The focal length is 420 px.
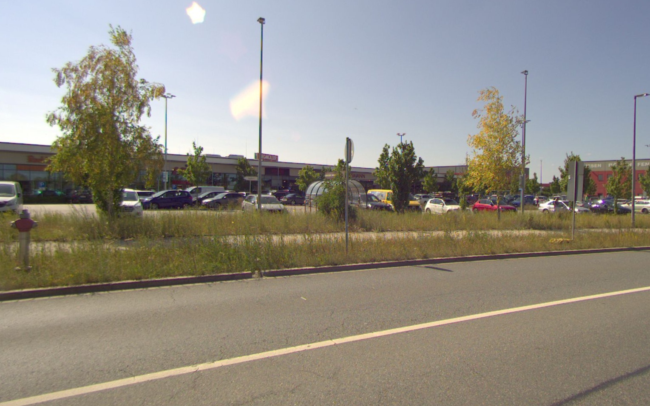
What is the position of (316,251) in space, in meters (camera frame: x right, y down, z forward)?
(-0.16, 0.99, 8.90)

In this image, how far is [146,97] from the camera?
13.6 meters

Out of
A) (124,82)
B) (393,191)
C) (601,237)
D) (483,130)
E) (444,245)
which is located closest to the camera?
(444,245)

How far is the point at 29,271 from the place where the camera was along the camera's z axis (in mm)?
6988

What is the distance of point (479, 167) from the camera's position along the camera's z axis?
22947 millimetres

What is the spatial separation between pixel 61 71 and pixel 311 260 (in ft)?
32.9

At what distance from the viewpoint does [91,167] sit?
13104mm

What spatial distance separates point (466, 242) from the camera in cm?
1311

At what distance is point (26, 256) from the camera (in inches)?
296

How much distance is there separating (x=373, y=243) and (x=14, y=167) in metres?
55.9

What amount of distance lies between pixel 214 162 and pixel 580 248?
61457 millimetres

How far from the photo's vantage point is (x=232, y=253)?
898 cm

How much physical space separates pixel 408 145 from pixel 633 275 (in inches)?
740

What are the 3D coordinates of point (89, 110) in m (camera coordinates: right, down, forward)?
(-6.97, -2.65, 12.55)

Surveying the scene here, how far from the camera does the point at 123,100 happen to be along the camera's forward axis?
1330 cm

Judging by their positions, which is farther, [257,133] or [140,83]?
[257,133]

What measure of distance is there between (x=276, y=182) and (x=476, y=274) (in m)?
63.6

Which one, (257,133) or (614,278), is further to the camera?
(257,133)

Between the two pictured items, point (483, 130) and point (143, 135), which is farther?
point (483, 130)

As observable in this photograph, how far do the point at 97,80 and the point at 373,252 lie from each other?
33.1ft

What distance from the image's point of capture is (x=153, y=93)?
540 inches

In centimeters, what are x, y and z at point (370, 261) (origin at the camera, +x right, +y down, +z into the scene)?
(98, 121, 897)

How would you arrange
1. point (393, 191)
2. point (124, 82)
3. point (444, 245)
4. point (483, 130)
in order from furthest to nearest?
point (393, 191)
point (483, 130)
point (124, 82)
point (444, 245)
